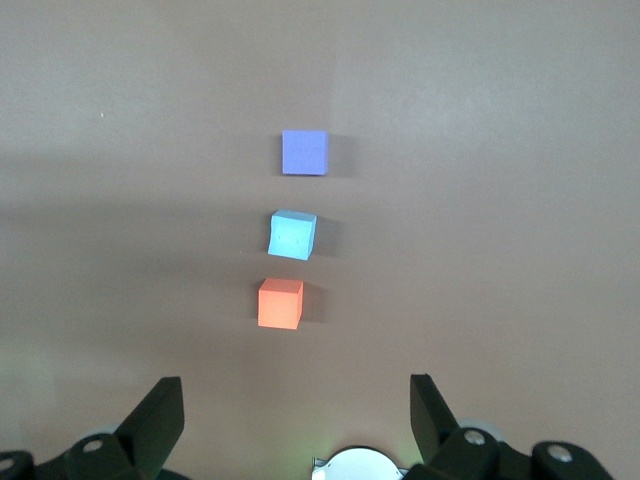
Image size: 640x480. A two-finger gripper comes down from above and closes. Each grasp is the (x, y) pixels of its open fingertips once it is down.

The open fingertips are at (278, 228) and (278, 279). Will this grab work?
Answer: No

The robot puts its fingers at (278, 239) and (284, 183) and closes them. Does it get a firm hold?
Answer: No

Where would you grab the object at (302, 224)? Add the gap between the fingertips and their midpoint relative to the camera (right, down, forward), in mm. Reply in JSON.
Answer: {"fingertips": [[268, 229], [320, 237]], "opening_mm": 82, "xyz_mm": [-43, -12, 600]}

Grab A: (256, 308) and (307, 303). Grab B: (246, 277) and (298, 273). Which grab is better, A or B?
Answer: A

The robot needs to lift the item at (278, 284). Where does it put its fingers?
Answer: [[257, 300], [308, 309]]

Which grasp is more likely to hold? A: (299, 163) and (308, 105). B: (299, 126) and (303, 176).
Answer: B

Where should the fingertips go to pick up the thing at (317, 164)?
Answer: [[280, 152], [334, 152]]

